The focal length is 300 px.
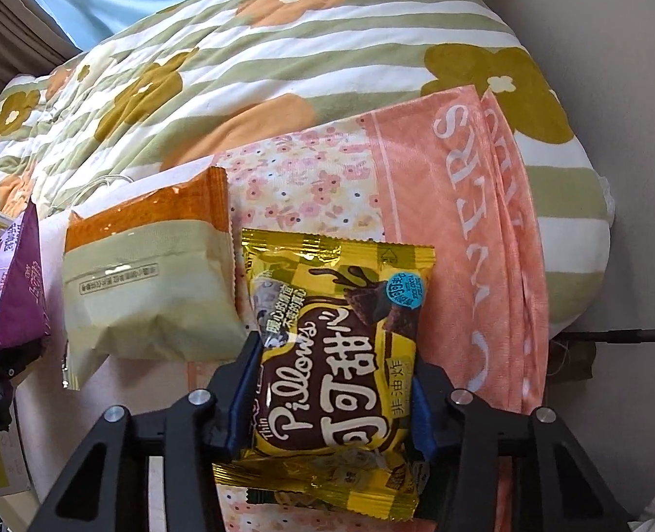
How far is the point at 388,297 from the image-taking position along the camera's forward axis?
10.7 centimetres

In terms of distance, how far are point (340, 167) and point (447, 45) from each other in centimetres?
46.6

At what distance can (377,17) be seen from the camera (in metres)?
0.45

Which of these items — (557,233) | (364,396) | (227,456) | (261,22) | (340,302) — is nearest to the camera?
(227,456)

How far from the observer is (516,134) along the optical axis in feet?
1.09

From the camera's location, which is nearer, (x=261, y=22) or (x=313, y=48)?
(x=313, y=48)

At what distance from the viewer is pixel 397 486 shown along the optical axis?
8.4cm

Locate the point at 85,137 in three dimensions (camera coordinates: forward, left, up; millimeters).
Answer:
(494, 588, 312)

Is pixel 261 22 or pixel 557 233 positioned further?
pixel 261 22

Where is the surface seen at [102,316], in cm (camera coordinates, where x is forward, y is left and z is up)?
(9.9, 9.5, -2.1)

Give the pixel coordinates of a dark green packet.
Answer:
(424, 506)

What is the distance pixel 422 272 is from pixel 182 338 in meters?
0.10

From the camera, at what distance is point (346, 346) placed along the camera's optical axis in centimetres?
9.4

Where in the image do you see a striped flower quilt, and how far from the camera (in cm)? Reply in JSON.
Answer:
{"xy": [277, 45], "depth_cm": 46.0}

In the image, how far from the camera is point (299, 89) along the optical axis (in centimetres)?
41.6

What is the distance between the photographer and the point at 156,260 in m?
0.11

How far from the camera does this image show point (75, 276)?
0.10m

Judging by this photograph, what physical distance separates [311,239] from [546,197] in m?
0.35

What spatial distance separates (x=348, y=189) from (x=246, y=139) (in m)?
0.32
